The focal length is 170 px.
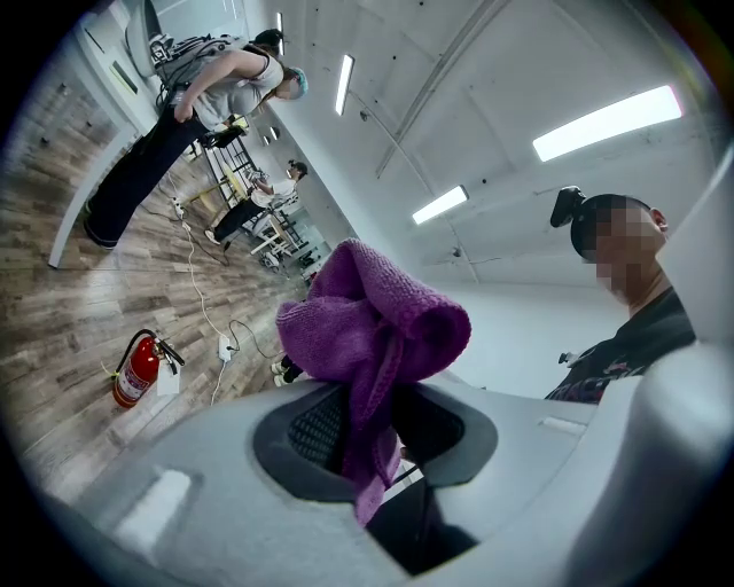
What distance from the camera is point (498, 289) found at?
223.9 cm

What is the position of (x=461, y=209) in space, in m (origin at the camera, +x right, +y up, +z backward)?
(1.429, 1.243, -2.385)

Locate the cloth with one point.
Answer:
(373, 327)

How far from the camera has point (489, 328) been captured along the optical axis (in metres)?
1.737

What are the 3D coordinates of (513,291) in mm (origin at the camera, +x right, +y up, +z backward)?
(1967, -40, -1990)

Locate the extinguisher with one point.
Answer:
(138, 369)

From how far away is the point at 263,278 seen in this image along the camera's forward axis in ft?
9.590

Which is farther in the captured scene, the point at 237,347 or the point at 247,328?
the point at 247,328

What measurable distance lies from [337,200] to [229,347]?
3.487 metres

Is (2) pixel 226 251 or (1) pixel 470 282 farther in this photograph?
(1) pixel 470 282

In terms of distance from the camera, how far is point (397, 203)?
3707 millimetres

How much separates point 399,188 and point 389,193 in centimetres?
45.4

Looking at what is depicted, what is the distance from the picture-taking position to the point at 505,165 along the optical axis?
4.794ft

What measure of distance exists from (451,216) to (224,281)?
3.359 meters

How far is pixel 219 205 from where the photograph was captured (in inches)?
96.83

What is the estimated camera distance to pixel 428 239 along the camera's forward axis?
3444 mm

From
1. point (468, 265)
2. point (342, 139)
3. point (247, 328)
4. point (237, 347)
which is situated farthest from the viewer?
point (342, 139)

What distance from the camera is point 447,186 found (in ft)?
7.777

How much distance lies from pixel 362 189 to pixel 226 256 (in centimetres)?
321.1
